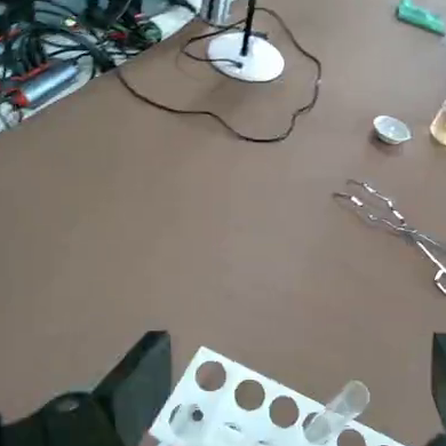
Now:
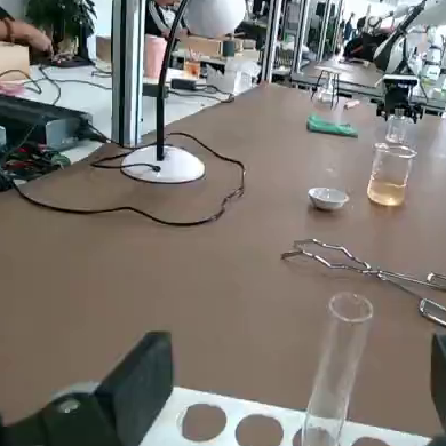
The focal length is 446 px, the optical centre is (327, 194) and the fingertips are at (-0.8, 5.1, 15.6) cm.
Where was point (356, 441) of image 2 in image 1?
[343, 432]
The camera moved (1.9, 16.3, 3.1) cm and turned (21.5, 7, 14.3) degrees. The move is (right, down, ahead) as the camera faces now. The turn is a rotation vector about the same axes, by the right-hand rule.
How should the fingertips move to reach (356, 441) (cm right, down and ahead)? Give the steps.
Match in image 1: (343, 432)
Lens distortion: small
Without the rotation = (343, 432) rotated by (-21.5, -7, -14.3) degrees = (389, 703)
Shift in y = 703 - 441 = 262 px
Pixels from centre = 703 - 194 = 509 px
Depth = (focal length * move down - pixels from centre * move ahead) / shift = (446 * 16.3 - 509 * 3.1) / 262 = (7269.8 - 1577.9) / 262 = 5691.9 / 262 = 21.7 cm
Right of the camera ~ 1.4 cm
Down from the camera ~ 12.2 cm
Offset = (right, down, depth) - fingertips = (1.4, 12.2, 21.7) - (-0.8, 5.1, 15.6) = (2.2, 7.1, 6.1) cm
Would the fingertips close on that exact spot? no
